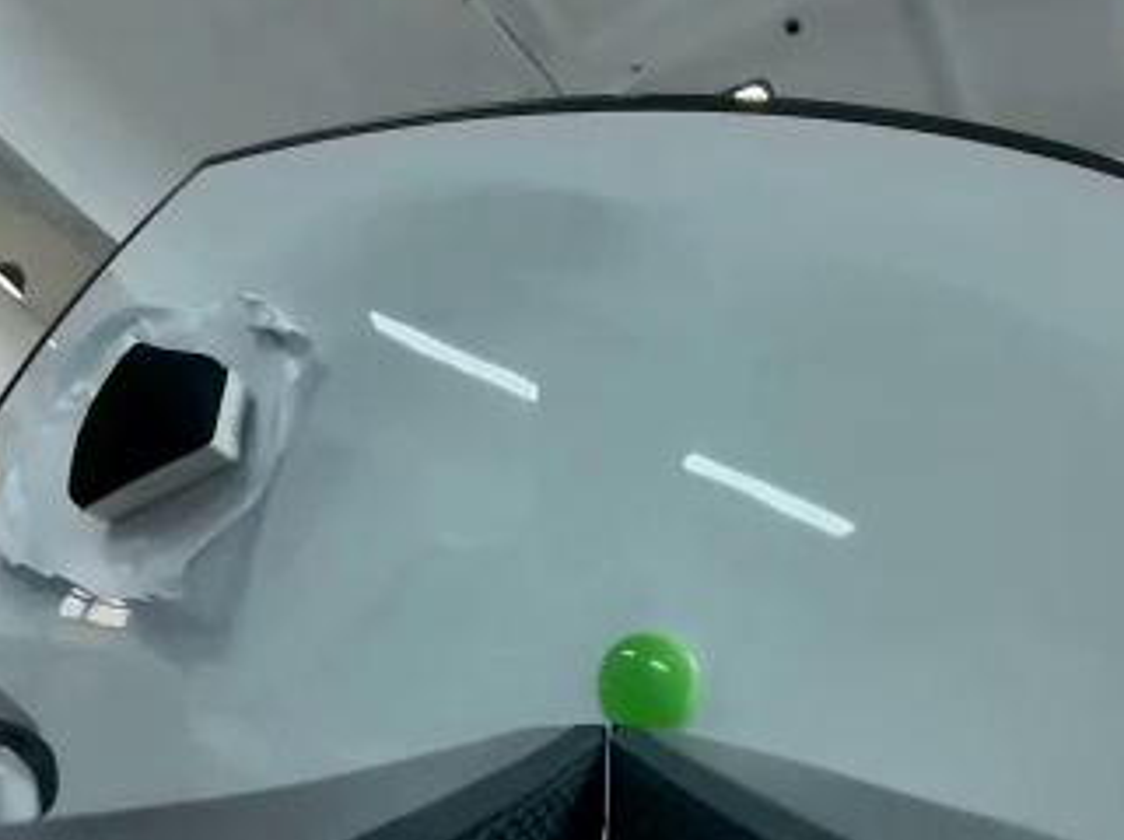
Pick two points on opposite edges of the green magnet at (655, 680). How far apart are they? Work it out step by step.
Physical size ≈ 3.0 cm
Edge pixels: (597, 680), (698, 680)
Apparent size = 698 - 597 = 101 px
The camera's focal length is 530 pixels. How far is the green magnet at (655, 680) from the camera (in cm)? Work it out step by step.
Depth = focal length × physical size / apparent size = 530 × 3.0 / 101 = 15.7 cm
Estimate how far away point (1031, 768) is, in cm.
11.7
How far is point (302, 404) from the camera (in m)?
0.24
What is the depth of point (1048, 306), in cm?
19.2
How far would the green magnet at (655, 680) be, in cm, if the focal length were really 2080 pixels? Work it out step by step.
Depth = focal length × physical size / apparent size = 2080 × 3.0 / 101 = 61.8 cm
